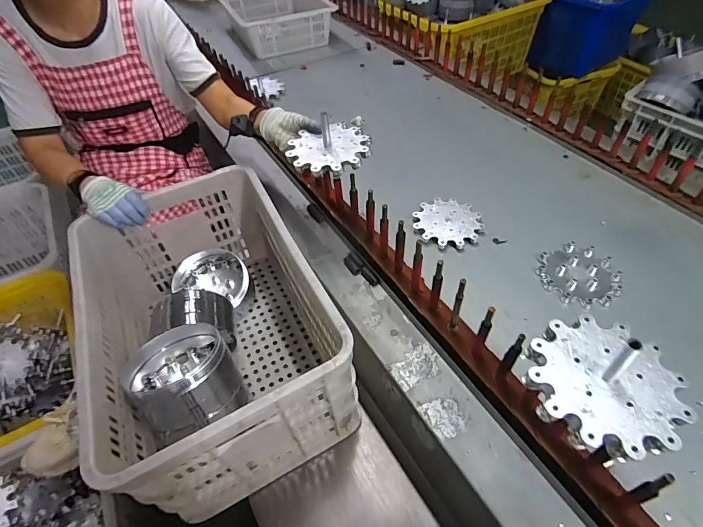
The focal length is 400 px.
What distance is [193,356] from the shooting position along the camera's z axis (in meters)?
0.76

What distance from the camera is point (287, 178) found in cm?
97.5

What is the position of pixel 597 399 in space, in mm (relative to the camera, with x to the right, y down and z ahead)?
(242, 133, 391)

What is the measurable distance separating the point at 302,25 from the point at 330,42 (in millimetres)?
125

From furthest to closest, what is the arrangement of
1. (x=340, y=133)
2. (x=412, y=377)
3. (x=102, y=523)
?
(x=102, y=523) → (x=340, y=133) → (x=412, y=377)

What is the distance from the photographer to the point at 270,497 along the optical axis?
70.8 centimetres

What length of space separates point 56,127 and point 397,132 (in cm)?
84.2

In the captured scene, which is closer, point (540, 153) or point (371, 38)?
point (540, 153)

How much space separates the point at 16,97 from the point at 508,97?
120.0cm

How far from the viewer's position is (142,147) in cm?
102.5

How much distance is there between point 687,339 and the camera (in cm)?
63.8

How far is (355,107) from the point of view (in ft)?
4.05

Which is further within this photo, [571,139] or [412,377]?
[571,139]

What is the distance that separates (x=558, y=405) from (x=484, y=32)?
2.00m

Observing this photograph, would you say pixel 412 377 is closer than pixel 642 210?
Yes

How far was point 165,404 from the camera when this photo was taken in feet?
2.08

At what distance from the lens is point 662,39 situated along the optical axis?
2.09 meters

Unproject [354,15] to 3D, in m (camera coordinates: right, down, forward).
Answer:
(0.013, -1.005, 1.597)

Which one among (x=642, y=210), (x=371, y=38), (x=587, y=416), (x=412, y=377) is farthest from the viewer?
(x=371, y=38)

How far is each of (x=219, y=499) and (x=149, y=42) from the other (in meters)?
0.92

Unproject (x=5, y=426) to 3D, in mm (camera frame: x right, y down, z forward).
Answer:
(-986, 464, 1206)

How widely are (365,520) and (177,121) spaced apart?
100.3cm

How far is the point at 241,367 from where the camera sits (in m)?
0.85
